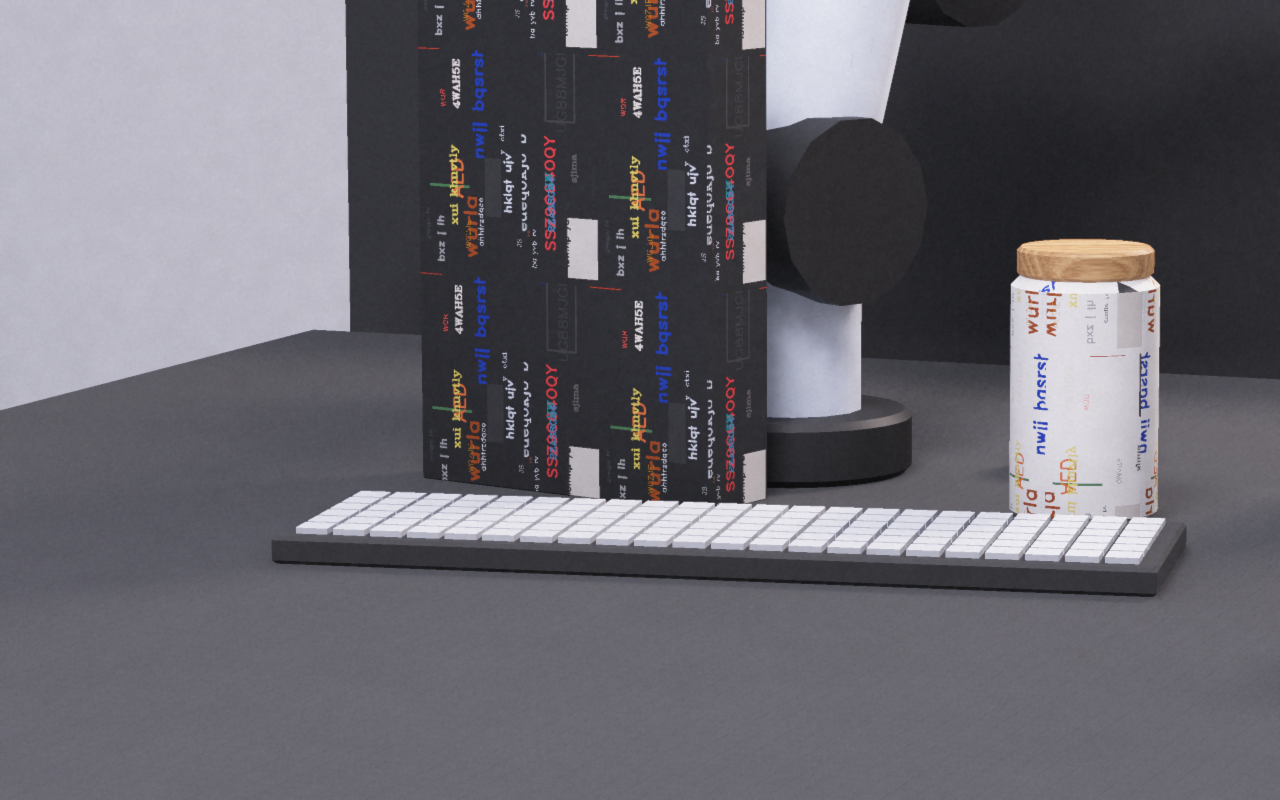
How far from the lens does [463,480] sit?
7.696ft

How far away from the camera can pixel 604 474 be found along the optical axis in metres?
2.286

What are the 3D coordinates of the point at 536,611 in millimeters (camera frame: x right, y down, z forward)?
(-48, 98, 1986)

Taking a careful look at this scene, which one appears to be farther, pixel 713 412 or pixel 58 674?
pixel 713 412

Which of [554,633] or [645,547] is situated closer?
[554,633]

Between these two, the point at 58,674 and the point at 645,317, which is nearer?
the point at 58,674

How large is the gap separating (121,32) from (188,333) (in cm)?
43.1

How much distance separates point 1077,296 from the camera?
85.31 inches

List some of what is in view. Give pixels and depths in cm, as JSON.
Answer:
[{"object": "jar", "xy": [1084, 379], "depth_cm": 217.2}]

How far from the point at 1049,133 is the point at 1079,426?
704mm

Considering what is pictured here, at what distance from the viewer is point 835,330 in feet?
7.692

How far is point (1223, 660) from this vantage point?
1.868 m

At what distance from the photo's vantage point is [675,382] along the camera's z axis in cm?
225.0

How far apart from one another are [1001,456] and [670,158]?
313 millimetres

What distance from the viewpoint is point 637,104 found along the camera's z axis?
7.360ft

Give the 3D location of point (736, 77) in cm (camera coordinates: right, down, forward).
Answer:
(5.0, -16.8, 223.4)

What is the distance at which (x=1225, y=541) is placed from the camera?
7.076 ft

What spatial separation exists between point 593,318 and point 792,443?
132 mm
